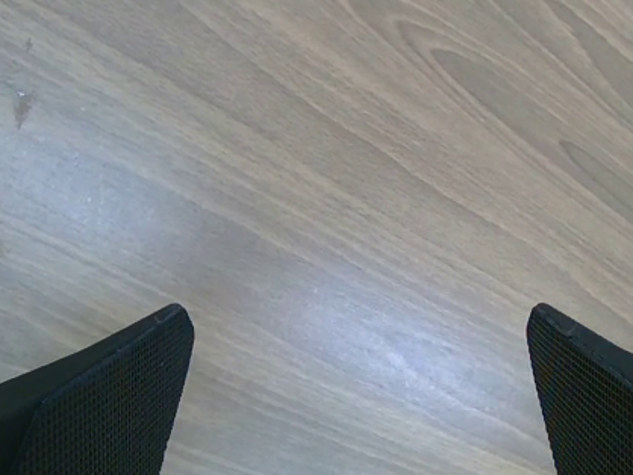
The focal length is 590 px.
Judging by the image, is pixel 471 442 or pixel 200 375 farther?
pixel 471 442

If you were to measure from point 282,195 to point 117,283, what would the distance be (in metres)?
0.080

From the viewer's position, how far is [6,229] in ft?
0.784

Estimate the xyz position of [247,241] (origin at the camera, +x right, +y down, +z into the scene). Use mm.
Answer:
(-30, 2, 269)

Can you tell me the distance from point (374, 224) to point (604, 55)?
19.4cm

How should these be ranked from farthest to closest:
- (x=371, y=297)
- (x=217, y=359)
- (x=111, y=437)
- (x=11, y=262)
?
(x=371, y=297) > (x=217, y=359) > (x=11, y=262) > (x=111, y=437)

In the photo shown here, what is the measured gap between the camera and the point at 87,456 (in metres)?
0.103

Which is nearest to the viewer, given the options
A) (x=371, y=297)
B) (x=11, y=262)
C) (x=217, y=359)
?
(x=11, y=262)

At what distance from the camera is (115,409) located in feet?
0.372

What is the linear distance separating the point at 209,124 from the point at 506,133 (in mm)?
161

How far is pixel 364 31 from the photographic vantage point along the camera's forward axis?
11.67 inches

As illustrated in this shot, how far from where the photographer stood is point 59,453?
0.095 metres

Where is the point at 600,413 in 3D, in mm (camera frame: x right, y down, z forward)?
(49, 30, 96)

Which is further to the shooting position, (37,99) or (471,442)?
(471,442)

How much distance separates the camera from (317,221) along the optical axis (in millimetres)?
280

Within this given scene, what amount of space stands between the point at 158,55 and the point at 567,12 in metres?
0.240

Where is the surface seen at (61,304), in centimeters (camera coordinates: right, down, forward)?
(-9.9, 2.7, 24.3)

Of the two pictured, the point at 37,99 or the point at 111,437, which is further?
the point at 37,99

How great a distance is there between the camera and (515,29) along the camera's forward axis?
1.080 ft

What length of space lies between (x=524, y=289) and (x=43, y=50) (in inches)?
10.06

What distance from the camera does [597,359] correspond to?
10.1 centimetres

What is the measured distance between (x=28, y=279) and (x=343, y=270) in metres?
0.131

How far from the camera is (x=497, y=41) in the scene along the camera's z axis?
0.324m
